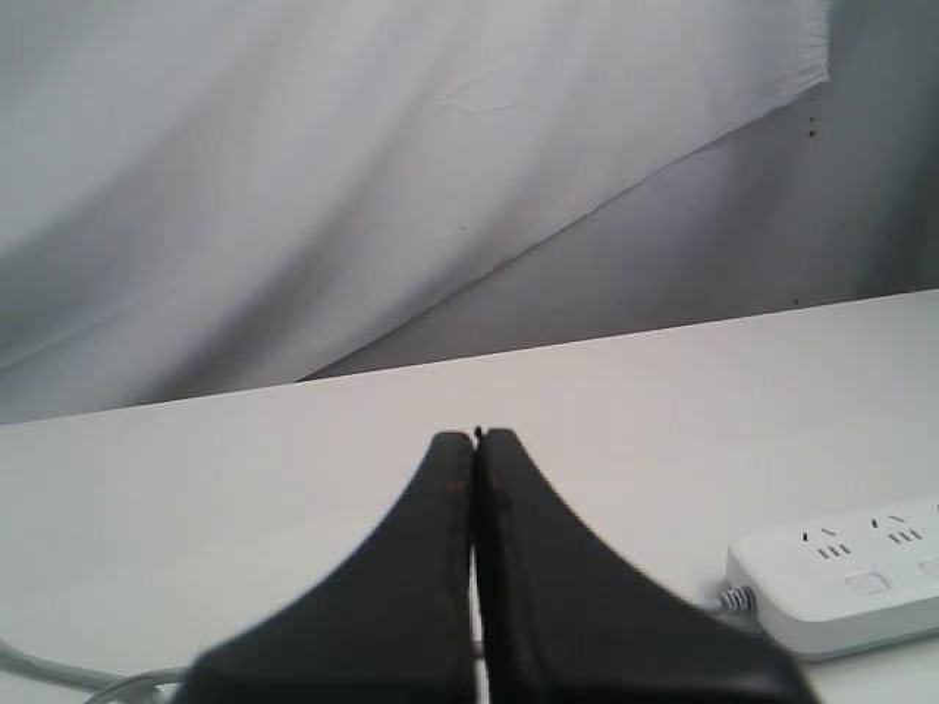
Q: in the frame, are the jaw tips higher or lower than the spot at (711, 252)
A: In the frame, the jaw tips appear lower than the spot at (711, 252).
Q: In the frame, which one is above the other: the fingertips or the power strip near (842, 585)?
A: The fingertips appear above the power strip near (842, 585) in the frame.
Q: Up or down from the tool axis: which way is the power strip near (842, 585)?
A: Shift down.
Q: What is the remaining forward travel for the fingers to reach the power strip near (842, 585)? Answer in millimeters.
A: 186 mm ahead.
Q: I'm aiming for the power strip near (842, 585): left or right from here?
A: Right.
